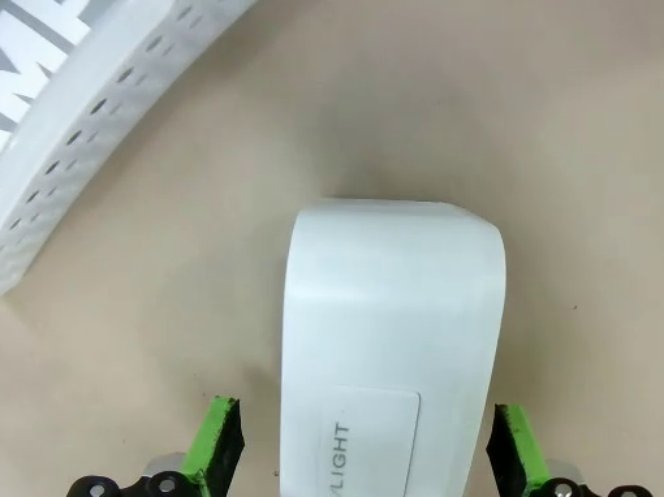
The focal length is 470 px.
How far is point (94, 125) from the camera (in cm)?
12.7
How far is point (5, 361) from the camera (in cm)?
18.5
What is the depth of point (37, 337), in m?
0.181
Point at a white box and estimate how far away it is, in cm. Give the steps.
Pixel: (389, 324)
Endpoints: (282, 378), (488, 385)
Apparent size = √((488 − 282)² + (385 − 378)²) = 206 px
Real size ≈ 4.7 cm
Depth = focal length × real size ÷ apparent size = 470 × 4.7 ÷ 206 = 10.7 cm
